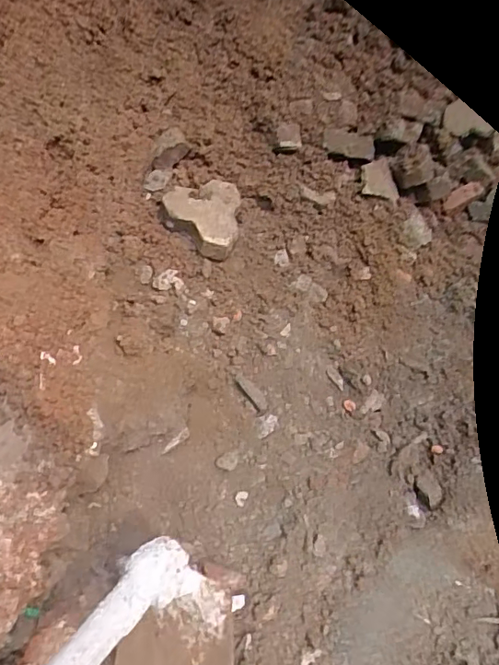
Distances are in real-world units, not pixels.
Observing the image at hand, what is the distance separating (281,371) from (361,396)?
17.5cm

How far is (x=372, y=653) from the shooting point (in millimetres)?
806

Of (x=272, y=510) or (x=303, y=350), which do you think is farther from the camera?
(x=303, y=350)

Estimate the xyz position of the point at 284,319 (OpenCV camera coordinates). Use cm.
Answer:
(7.2, -2.8, 111.0)

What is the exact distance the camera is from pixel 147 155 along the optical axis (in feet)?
4.059

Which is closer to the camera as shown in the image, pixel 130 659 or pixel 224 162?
pixel 130 659

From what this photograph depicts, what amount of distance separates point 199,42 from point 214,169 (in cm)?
32.5

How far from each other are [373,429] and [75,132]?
917mm

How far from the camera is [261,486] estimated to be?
3.189ft

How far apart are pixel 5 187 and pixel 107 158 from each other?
222 millimetres

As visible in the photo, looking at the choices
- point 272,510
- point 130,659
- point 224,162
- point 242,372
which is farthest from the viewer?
point 224,162

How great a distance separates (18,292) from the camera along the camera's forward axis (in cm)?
98.4

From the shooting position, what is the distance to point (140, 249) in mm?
1108

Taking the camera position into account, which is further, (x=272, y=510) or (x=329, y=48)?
(x=329, y=48)

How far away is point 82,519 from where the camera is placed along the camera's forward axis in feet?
2.851

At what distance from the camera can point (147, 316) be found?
1.033 m

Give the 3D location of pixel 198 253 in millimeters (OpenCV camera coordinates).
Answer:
(-106, -163, 1107)

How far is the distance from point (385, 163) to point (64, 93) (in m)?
0.771

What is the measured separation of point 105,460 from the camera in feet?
2.849

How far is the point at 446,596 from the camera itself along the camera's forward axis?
851 millimetres

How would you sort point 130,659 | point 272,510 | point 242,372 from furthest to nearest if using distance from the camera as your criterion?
point 242,372
point 272,510
point 130,659

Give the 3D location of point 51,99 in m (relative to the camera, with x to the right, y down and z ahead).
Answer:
(-0.462, -0.544, 1.245)

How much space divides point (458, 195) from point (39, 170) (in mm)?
1003
